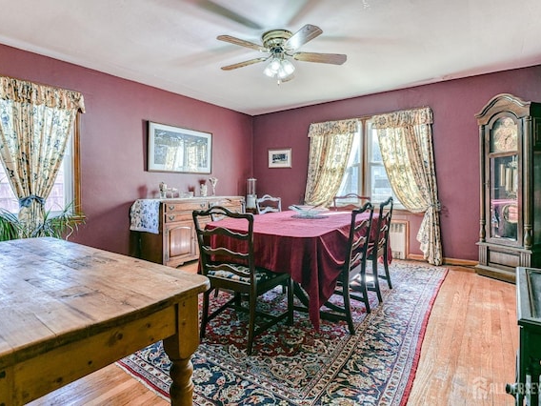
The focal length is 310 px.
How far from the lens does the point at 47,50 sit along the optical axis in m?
3.18

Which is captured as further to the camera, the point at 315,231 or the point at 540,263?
the point at 540,263

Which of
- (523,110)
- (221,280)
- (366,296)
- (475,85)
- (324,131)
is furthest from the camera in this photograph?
(324,131)

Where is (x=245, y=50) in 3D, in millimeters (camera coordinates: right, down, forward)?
(-263, -1585, 3219)

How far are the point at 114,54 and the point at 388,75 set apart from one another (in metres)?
3.21

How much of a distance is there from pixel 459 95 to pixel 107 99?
14.8ft

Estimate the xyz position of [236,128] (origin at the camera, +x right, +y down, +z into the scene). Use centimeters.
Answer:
(-63, -140, 581)

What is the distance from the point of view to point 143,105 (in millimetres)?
4235

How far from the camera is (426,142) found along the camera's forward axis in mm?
4268

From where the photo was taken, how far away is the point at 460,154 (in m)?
4.10

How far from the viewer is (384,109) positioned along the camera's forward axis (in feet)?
15.3

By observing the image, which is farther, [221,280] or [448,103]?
[448,103]

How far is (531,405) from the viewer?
3.01 feet

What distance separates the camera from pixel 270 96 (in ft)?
16.0

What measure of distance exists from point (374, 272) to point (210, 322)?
4.95 feet

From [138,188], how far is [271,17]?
2782 millimetres

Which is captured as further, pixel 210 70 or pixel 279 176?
pixel 279 176

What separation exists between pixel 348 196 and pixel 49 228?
3.35 meters

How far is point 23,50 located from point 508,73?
541 cm

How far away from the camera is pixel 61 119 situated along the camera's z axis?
341 centimetres

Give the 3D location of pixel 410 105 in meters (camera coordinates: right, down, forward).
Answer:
(2.00, -1.39, 4.44)

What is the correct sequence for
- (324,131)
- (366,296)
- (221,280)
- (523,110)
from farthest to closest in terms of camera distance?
(324,131) > (523,110) > (366,296) > (221,280)

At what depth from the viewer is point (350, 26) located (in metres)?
2.70
